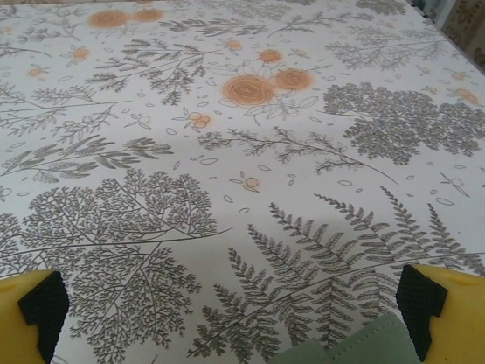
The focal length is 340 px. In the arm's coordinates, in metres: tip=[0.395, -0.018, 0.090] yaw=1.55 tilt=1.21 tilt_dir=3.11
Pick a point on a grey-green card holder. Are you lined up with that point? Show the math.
Grey-green card holder: pixel (349, 348)
Going straight down, the gripper lands at: (229, 357)
Offset right in the image ≈ 0.053 m
Offset up in the image ≈ 0.003 m
Image right, in the arm's axes = (cos(yaw), sin(yaw)) = (cos(1.55), sin(1.55)) = (0.021, 1.000)
Image up, in the arm's axes = (-sin(yaw), cos(yaw)) = (-1.000, 0.021)
Move = offset right × image right + offset up × image up = 0.053 × (0.021, 1.000) + 0.003 × (-1.000, 0.021) = (-0.002, 0.053) m
New position = tip + move = (0.395, -0.018) + (-0.002, 0.053) = (0.393, 0.035) m
Length of the move = √((-0.002)² + 0.053²) = 0.053 m
Lined up (within 0.02 m)? 0.053 ≥ 0.02, so no
